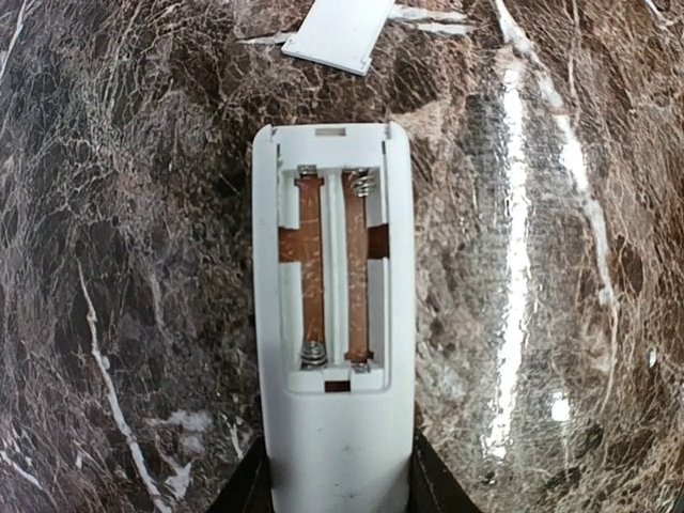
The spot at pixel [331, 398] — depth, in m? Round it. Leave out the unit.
0.08

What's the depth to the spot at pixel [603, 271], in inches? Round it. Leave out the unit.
3

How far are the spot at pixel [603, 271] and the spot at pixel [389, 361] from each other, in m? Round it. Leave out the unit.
0.07

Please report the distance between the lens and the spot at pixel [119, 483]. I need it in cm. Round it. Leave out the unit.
11

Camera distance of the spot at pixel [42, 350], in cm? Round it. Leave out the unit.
12

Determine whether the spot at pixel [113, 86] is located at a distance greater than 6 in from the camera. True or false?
false

